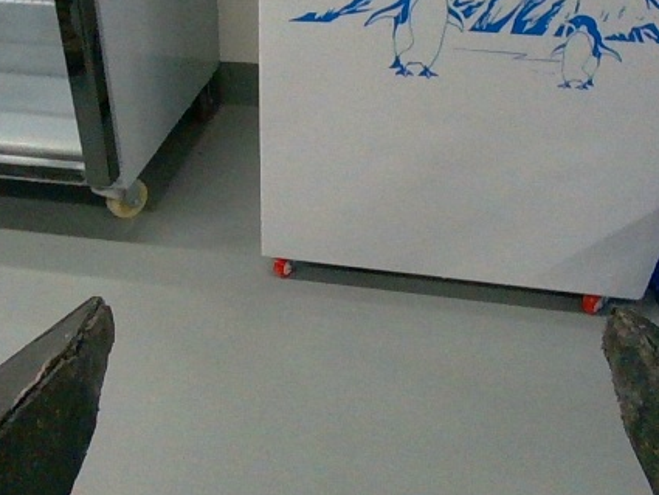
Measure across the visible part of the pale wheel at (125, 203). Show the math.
Physical size ≈ 6.7 cm
Endpoints: (112, 211), (148, 190)
Size in pixels = √((148 - 112)² + (211 - 190)²) = 42 px
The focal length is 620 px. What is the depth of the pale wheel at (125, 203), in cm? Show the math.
Depth = focal length · physical size / size in pixels = 620 · 6.7 / 42 = 98.9 cm
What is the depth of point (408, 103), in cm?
72.8
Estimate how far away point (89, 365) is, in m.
0.090
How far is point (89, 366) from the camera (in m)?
0.090
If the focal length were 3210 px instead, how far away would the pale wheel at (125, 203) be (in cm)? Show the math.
Depth = focal length · physical size / size in pixels = 3210 · 6.7 / 42 = 512.1 cm
